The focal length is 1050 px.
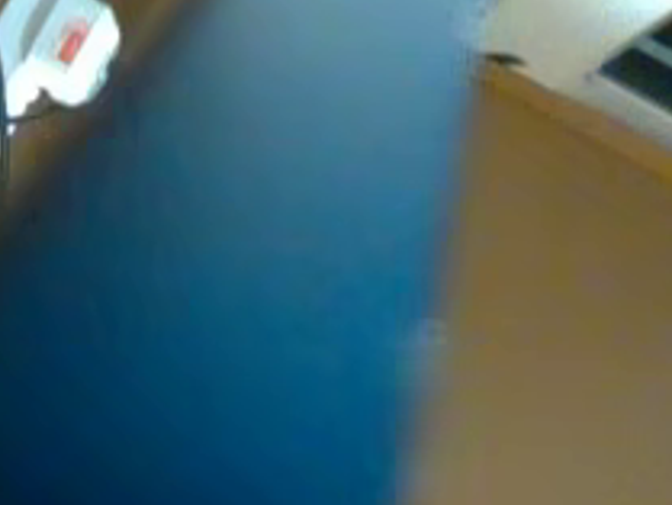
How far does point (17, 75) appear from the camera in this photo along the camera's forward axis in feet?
1.75

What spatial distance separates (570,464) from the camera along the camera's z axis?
3.185 ft

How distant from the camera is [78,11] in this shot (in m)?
0.54

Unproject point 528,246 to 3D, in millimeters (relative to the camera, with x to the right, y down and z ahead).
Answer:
(175, -5, 1009)

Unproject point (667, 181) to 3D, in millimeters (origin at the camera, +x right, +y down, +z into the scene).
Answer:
(309, -65, 1049)

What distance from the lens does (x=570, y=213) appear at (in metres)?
1.02

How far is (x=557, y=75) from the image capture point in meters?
0.98

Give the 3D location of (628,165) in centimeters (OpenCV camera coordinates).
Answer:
(27.3, -8.1, 104.5)

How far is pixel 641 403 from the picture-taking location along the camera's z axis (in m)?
1.00

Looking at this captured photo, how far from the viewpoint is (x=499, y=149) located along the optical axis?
1.03m

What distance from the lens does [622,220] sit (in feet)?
3.39

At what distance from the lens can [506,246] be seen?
100.5 centimetres
